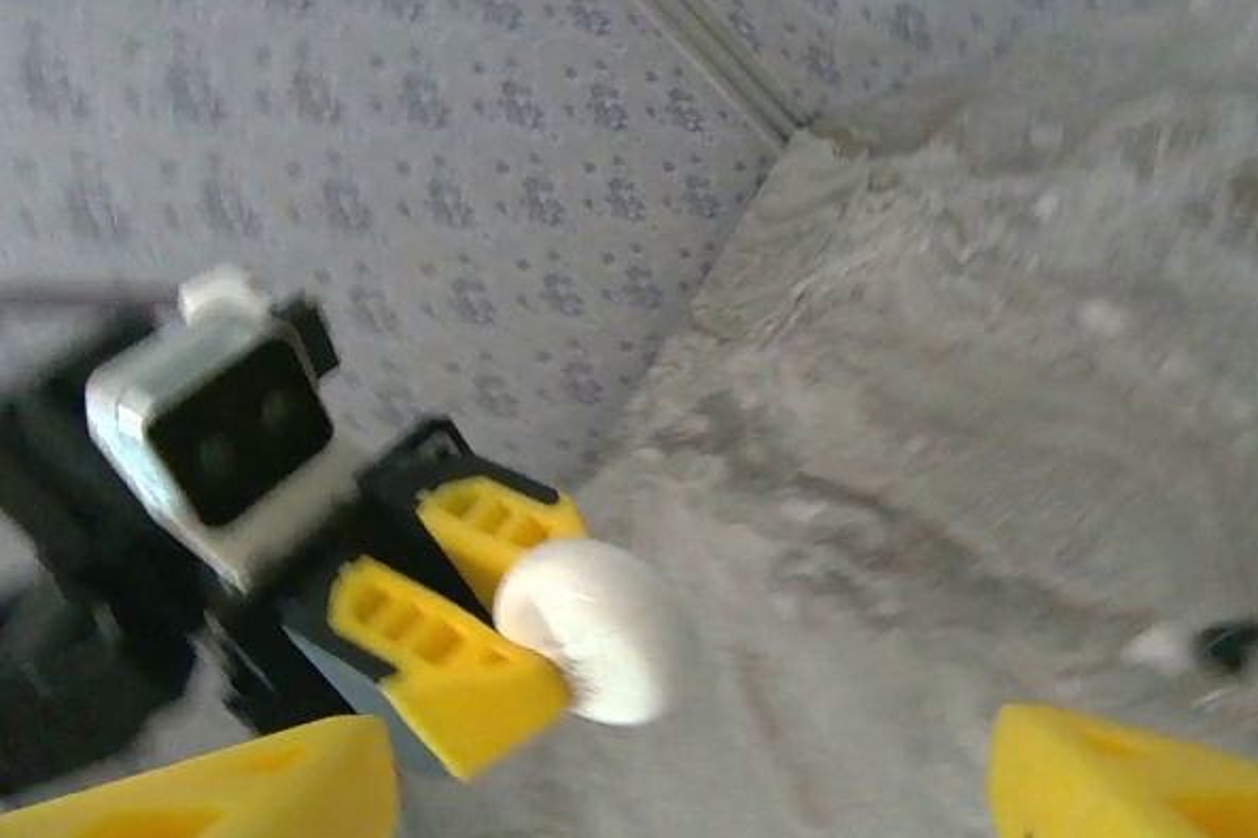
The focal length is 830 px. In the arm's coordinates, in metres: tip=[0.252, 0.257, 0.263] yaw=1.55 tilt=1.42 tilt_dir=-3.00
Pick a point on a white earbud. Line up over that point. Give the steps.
White earbud: pixel (586, 605)
Where the gripper would land: below the image
Offset right in the image ≈ -0.051 m
Offset up in the image ≈ 0.065 m
Image right, in the arm's axes = (cos(yaw), sin(yaw)) = (cos(1.55), sin(1.55)) = (0.021, 1.000)
Image up, in the arm's axes = (-sin(yaw), cos(yaw)) = (-1.000, 0.021)
Move = offset right × image right + offset up × image up = -0.051 × (0.021, 1.000) + 0.065 × (-1.000, 0.021) = (-0.066, -0.050) m
Goal = tip + move = (0.252, 0.257) + (-0.066, -0.050) = (0.186, 0.207) m
Distance to move = √((-0.066)² + (-0.050)²) = 0.083 m
Lined up to begin with (within 0.02 m)? 0.083 ≥ 0.02, so no
